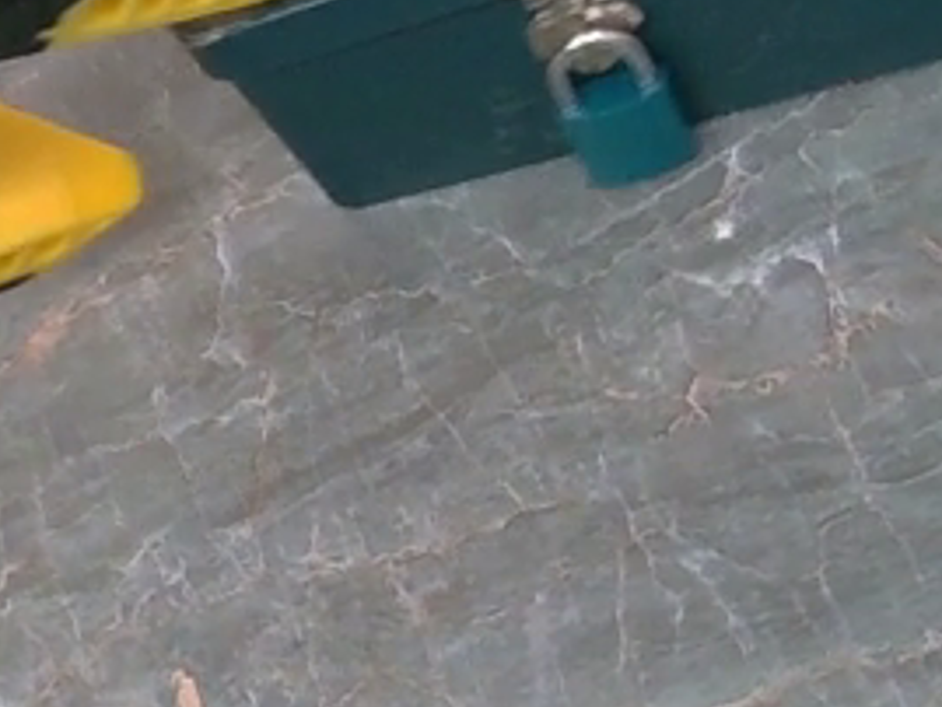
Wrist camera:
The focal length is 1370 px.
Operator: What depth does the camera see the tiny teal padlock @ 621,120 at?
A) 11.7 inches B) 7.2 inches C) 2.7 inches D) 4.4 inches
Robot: A
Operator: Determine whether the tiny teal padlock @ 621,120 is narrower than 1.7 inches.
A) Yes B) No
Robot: A
